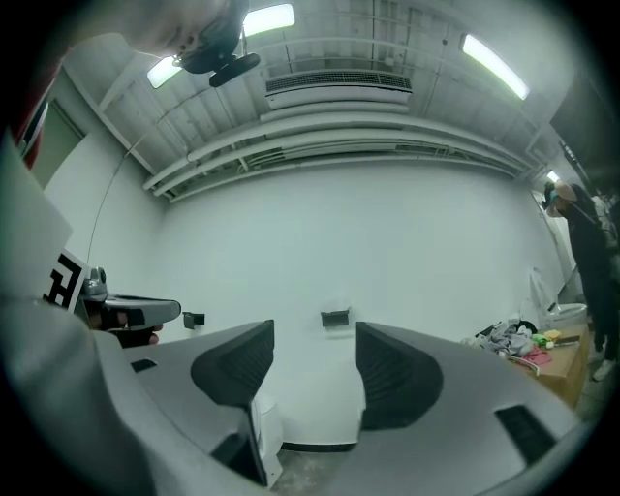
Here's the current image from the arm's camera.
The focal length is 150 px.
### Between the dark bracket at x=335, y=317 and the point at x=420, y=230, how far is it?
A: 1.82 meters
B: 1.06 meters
B: 1.06 meters

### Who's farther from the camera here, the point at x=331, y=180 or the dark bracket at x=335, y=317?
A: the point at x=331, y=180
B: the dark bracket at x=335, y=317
A: the point at x=331, y=180

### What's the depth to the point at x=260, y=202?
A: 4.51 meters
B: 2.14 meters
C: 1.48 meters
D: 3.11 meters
C: 1.48 meters

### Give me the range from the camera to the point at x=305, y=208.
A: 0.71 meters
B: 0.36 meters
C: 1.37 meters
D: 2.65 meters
C: 1.37 meters

